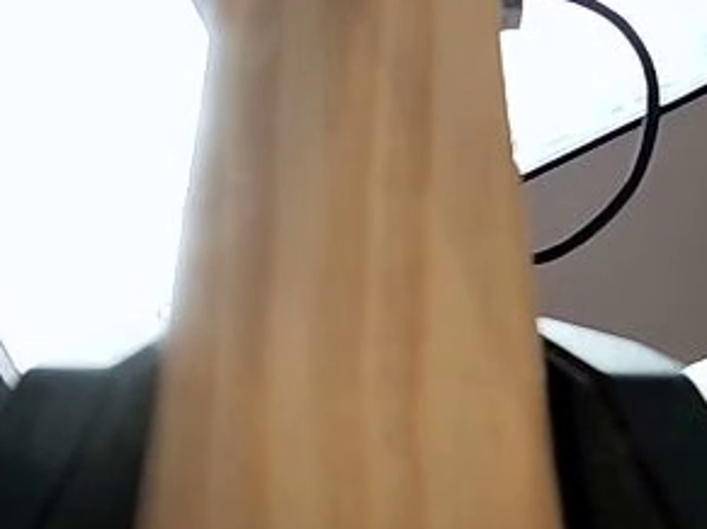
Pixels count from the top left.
> Has the point at (484, 171) got more than 0.04 metres of space between it and the camera?
A) No B) Yes
B
> Can you measure the point at (142, 399) to the point at (385, 66)?
A) 0.05 metres B) 0.08 metres
A
> Need depth of the point at (377, 52) from the camera.
A) 0.19 metres B) 0.09 metres C) 0.40 metres D) 0.04 metres
B
> camera to the point at (142, 399) distance pls
A) 0.07 metres B) 0.03 metres C) 0.04 metres
A
> Roughly how much farther back than the point at (620, 379) is the point at (215, 103)? In m, please. Roughly is fine.
0.02 metres
> Could you work out the distance between the point at (620, 379) and the point at (215, 103)?
A) 0.03 metres B) 0.06 metres
B
> What depth would a depth sensor at the camera report for the point at (385, 66)?
A) 0.04 metres B) 0.06 metres C) 0.09 metres
C
